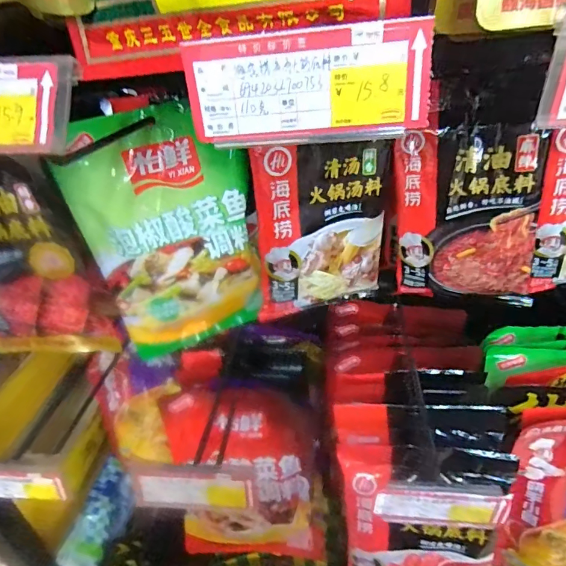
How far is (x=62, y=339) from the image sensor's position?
425 mm

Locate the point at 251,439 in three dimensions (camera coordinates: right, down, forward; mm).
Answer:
(-35, 179, 475)

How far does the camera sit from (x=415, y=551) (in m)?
0.42

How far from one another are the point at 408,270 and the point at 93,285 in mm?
336

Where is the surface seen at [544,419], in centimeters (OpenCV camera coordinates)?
(26.0, 13.6, 41.3)

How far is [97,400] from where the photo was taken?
2.048ft

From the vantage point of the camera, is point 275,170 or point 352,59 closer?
point 352,59

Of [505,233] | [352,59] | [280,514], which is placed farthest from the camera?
[280,514]

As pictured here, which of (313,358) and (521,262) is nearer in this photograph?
(521,262)

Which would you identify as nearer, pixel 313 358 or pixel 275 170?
pixel 275 170

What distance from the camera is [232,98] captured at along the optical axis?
17.2 centimetres

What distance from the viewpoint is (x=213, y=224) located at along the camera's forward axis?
412 millimetres

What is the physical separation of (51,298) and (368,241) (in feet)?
1.06

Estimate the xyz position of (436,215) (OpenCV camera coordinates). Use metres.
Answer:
(0.162, -0.071, 0.438)

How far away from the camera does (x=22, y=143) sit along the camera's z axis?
0.17 metres

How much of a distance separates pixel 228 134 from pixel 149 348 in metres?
0.35

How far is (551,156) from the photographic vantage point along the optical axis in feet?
1.32

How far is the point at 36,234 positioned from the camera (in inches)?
14.12

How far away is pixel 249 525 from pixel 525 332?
0.41m

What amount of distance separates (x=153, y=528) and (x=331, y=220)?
2.116 feet

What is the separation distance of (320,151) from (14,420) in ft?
1.50

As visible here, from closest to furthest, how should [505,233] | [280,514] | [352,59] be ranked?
[352,59]
[505,233]
[280,514]

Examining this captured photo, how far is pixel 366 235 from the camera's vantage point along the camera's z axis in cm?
44.9
